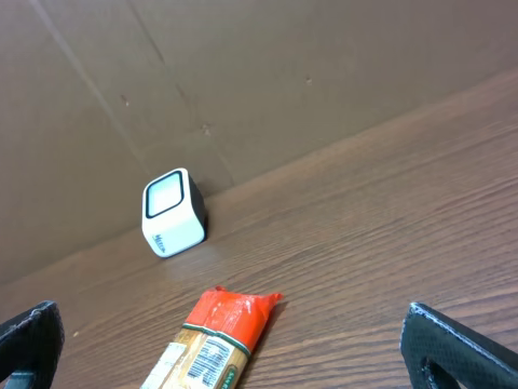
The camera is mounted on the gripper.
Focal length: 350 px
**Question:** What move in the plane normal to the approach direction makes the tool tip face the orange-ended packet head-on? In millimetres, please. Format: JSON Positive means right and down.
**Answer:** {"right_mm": -23, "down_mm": 179}

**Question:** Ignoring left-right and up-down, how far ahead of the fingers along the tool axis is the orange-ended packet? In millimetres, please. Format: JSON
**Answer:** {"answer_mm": 137}

